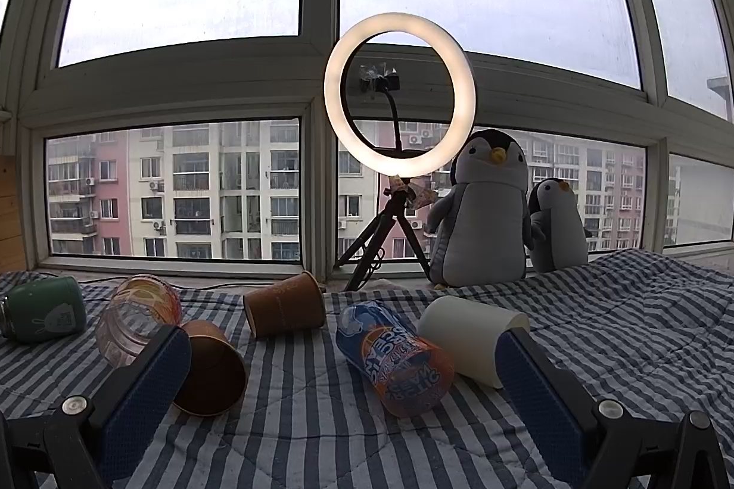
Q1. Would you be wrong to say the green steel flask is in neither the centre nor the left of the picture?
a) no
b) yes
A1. b

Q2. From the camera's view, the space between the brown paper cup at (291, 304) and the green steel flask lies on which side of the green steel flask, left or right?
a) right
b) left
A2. a

